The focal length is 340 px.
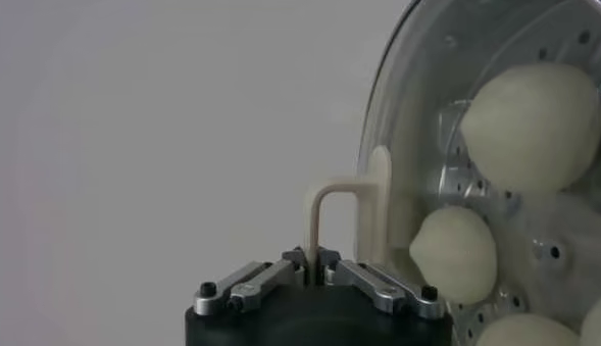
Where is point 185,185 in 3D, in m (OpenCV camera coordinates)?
(-0.176, 0.019, 0.508)

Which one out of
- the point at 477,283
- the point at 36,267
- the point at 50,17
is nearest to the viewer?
the point at 477,283

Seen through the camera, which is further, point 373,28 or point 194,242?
point 194,242

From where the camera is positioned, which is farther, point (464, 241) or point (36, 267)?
point (36, 267)

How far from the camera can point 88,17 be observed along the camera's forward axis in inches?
17.81

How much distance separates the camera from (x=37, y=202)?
1.610 ft

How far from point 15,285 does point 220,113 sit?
419 mm

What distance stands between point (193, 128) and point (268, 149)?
0.12 metres

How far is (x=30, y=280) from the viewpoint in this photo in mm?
514

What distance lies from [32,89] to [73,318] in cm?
36.0

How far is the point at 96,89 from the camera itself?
1.530 feet

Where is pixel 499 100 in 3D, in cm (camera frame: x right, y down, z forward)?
(11.2, -4.1, 19.0)

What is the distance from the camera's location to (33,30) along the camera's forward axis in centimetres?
44.8

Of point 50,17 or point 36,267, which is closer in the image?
point 50,17

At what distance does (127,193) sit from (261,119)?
0.23 metres

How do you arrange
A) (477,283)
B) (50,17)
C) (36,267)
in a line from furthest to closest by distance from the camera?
(36,267)
(50,17)
(477,283)

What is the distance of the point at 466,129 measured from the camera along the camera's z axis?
0.22 m

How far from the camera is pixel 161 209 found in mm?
513

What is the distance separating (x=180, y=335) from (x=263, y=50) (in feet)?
1.55

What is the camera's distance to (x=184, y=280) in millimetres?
539

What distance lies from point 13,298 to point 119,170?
27.2 centimetres

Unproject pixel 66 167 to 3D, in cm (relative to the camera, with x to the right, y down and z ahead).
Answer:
(-34.2, -0.7, 48.2)

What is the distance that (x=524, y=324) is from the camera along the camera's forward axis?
198mm
